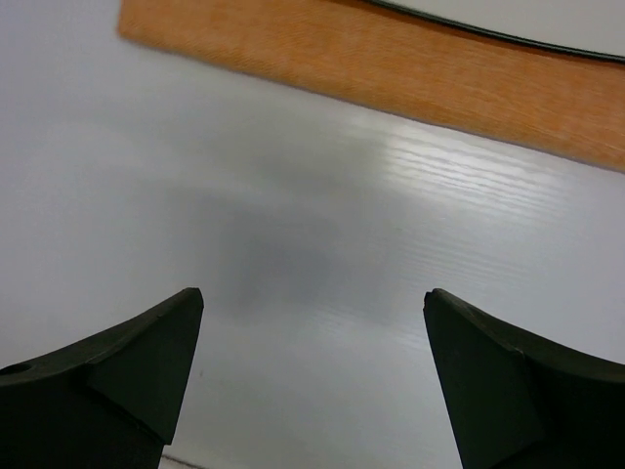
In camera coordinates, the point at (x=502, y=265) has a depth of 254 millimeters.
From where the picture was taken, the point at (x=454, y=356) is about 118 millimeters away.
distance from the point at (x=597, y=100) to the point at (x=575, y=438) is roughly 214 millimeters
